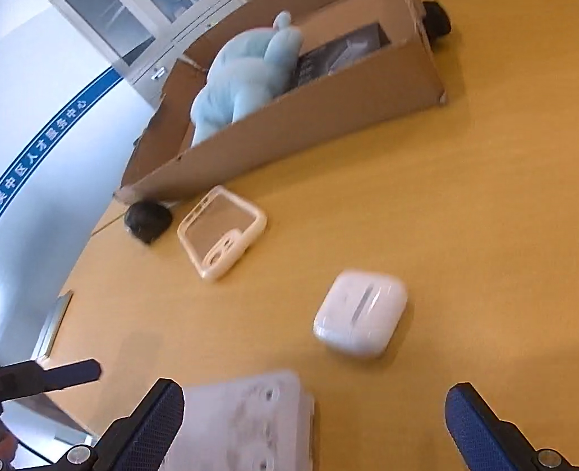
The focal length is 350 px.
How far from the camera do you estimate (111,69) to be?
59.80 inches

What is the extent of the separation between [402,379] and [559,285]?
9.2cm

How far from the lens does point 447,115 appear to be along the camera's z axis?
0.260m

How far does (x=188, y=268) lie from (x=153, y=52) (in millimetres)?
1507

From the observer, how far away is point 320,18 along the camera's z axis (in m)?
0.479

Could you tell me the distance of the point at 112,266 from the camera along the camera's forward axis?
529mm

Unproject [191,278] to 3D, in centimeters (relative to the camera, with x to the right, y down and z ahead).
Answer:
(-9.8, 4.1, 33.2)

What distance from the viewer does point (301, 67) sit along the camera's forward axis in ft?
1.133

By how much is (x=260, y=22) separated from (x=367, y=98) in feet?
1.291

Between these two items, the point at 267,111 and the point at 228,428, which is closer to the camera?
the point at 228,428

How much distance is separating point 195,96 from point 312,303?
1.773 feet

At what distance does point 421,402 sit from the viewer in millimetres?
137

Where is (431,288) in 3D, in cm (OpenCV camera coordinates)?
(7.6, 2.7, 17.3)

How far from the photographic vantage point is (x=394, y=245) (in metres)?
0.208

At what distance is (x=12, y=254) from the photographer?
1122 millimetres

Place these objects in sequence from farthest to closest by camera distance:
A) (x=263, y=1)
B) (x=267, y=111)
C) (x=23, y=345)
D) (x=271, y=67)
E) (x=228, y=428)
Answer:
(x=23, y=345), (x=263, y=1), (x=271, y=67), (x=267, y=111), (x=228, y=428)

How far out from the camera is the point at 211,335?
258mm

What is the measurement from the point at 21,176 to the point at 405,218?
1.590 m

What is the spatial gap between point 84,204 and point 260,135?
145.7 centimetres

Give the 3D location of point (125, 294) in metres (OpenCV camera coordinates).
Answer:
(-0.220, 0.072, 0.422)

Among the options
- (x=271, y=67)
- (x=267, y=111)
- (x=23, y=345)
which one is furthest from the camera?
(x=23, y=345)

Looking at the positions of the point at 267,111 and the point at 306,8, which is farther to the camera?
the point at 306,8

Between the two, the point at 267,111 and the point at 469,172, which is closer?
the point at 469,172
